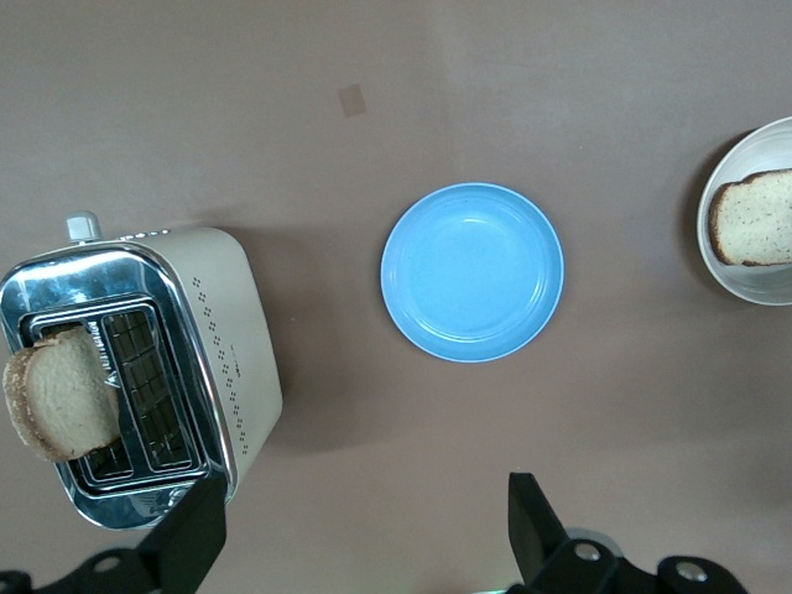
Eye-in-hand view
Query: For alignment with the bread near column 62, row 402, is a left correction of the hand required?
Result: yes
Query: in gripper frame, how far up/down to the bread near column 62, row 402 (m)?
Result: down: 0.034 meters
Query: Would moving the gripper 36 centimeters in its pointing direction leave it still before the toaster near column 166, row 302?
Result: no
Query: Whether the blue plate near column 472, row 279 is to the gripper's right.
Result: yes
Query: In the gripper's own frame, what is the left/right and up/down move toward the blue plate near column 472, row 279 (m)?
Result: right: 0.091 meters and up: 0.055 meters
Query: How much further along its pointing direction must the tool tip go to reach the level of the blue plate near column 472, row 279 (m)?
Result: about 0.385 meters
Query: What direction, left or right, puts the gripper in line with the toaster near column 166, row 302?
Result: left
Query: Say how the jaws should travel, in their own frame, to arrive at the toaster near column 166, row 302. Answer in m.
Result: left: 0.173 meters, up: 0.043 meters and forward: 0.213 meters
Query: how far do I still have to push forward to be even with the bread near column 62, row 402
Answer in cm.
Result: about 20.4 centimeters
